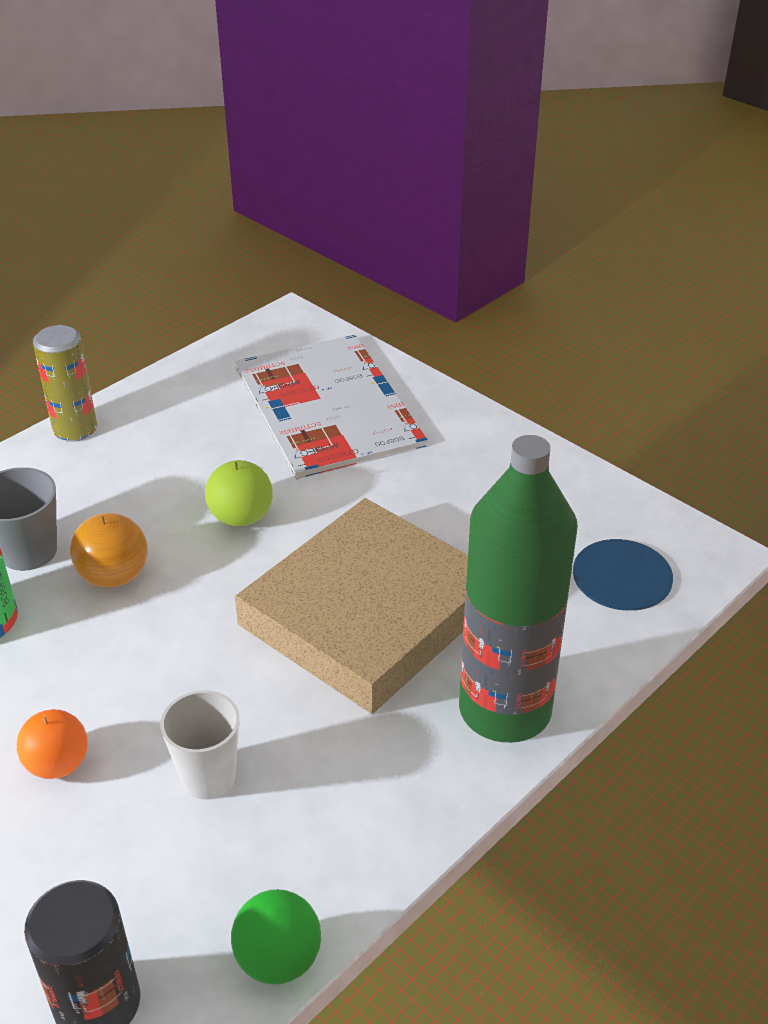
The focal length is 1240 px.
The depth gap between the bottle located at [516, 598] and the farther can located at [65, 382] is 0.40 metres.
The point at [50, 357] lies at a distance from the can located at [65, 382] of about 0.04 metres.
The estimated depth of the box located at [361, 603] from the camera is 1.21 metres.
